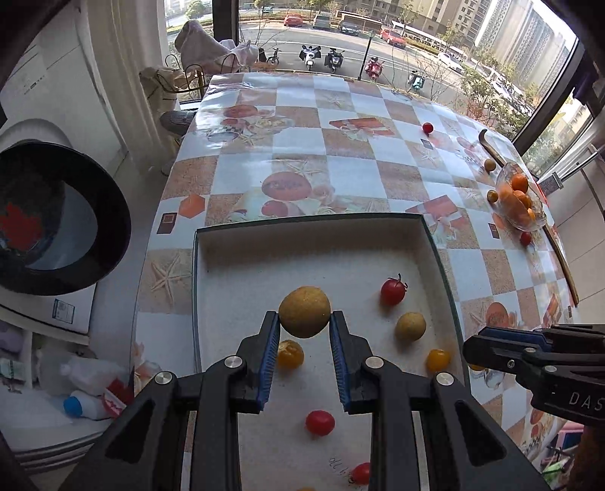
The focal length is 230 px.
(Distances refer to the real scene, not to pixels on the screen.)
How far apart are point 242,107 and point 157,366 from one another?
1.204ft

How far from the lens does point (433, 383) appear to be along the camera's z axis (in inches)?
2.50

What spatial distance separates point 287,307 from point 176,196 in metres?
0.200

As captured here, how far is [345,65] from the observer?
2492 millimetres

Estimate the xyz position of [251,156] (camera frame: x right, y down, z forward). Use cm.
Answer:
(-6.4, -12.3, 25.9)

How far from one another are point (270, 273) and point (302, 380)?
0.310 feet

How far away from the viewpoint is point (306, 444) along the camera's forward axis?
0.144 metres

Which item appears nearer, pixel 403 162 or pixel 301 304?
pixel 301 304

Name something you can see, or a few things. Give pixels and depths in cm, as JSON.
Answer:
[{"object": "red cherry tomato", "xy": [392, 292], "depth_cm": 18.8}, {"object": "white box tray", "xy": [303, 223], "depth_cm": 19.6}, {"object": "wooden stick", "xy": [492, 151], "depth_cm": 35.6}, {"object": "tan round fruit", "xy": [304, 312], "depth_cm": 11.1}]

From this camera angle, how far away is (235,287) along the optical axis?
19.3 cm

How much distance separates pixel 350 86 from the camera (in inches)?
14.02

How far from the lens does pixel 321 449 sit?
0.468 feet

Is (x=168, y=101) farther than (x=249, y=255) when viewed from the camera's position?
Yes

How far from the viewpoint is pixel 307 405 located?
15.9cm

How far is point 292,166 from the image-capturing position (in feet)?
0.848

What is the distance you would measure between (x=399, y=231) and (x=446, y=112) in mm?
414

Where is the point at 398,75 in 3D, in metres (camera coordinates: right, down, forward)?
(1.418, -2.767, 2.516)

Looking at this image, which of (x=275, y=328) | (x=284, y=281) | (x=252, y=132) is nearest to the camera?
(x=275, y=328)
